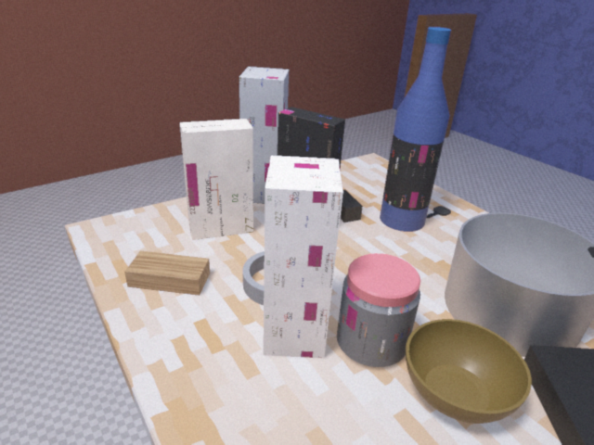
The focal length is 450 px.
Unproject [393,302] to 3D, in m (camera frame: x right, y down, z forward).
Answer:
(0.095, 0.078, 0.442)

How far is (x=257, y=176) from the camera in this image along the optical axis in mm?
766

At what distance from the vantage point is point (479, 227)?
0.607 metres

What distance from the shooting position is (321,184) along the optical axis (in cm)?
40.0

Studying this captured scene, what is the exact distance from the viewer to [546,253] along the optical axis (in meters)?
0.608

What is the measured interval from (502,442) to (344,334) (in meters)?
0.177

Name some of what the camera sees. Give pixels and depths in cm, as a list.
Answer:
- block (168, 273): 57.4 cm
- box (300, 253): 42.6 cm
- bottle (418, 141): 65.6 cm

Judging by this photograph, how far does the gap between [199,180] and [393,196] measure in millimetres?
301

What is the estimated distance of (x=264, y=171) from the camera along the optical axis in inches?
29.88

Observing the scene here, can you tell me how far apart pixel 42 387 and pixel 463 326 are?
1.511m

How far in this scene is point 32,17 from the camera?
2331 mm

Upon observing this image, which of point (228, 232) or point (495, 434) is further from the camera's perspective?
point (228, 232)

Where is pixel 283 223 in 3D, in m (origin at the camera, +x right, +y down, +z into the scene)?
(-0.012, 0.001, 0.410)

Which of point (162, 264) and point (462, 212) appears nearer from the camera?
point (162, 264)

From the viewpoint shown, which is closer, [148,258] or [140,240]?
[148,258]

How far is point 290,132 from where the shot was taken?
25.87 inches

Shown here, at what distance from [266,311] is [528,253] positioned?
386 millimetres

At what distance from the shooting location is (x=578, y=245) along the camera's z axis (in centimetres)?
57.0
